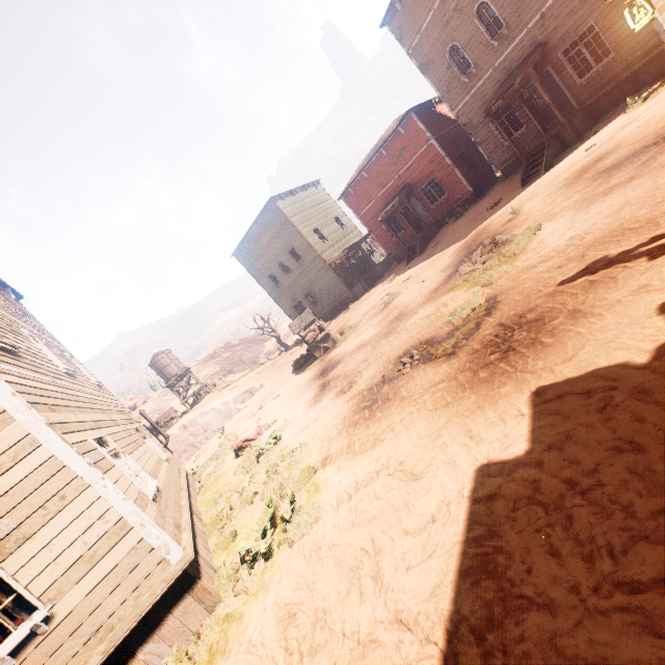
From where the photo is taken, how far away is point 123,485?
534 cm

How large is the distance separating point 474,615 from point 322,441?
535 cm

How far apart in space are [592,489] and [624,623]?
2.99 ft

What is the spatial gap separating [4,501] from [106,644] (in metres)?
2.29

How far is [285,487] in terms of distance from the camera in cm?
684

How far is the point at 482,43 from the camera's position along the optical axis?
15.5 meters

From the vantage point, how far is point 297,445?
8.71 meters

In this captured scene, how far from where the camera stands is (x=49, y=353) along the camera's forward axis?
1000 centimetres

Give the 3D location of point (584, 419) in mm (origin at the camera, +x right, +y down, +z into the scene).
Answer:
(2432, 837, 3209)

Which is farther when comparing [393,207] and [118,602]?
[393,207]

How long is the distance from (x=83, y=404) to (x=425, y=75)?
22.0 metres

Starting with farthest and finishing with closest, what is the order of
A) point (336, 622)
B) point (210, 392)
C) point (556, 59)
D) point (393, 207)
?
point (210, 392), point (393, 207), point (556, 59), point (336, 622)

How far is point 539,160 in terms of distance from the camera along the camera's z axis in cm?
1451

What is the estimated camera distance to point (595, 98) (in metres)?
13.9

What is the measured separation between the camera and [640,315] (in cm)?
377

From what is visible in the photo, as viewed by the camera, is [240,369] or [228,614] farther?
[240,369]

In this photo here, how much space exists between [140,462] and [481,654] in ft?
26.0

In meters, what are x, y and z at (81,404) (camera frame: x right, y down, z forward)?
(-5.85, 1.68, 7.76)

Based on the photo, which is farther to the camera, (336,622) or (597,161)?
(597,161)

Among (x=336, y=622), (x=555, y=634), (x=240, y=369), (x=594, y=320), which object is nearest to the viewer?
(x=555, y=634)

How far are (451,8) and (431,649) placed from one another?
73.2 ft

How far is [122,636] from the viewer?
14.5 feet

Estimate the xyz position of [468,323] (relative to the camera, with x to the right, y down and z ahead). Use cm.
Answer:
(292, -19, 715)
